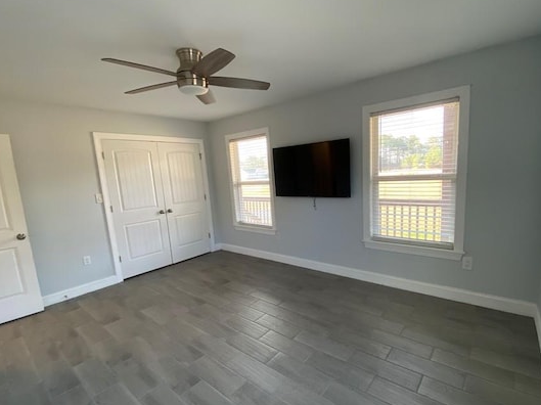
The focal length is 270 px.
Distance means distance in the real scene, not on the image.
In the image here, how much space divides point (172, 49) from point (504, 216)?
10.3 feet

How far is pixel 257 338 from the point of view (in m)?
2.31

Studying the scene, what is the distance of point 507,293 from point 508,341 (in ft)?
1.84

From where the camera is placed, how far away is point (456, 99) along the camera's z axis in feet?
7.89

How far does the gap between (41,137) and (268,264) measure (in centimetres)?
330

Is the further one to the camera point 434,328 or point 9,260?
point 9,260

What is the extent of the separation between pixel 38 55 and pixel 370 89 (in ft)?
9.73

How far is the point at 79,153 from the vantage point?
369 cm

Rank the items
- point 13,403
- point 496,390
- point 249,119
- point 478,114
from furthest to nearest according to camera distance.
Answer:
point 249,119, point 478,114, point 13,403, point 496,390

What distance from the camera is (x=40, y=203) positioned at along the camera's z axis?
11.2ft

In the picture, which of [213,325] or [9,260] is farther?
[9,260]

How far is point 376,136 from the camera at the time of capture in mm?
2972

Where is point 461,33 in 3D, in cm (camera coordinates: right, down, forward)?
(147, -129, 197)

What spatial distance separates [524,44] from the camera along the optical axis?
80.6 inches

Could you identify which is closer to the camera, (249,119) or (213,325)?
(213,325)

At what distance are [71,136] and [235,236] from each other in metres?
2.75

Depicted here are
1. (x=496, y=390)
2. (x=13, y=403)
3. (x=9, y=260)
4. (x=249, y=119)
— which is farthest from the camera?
(x=249, y=119)

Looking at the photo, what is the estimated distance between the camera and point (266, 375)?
186 cm

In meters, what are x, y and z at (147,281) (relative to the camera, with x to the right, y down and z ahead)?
(-1.74, 1.15, 3.92)

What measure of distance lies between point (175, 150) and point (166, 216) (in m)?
1.09

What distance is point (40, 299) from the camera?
329cm

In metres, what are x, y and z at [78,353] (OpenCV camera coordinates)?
(-1.63, 1.30, 2.36)

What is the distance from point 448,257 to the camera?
2564mm
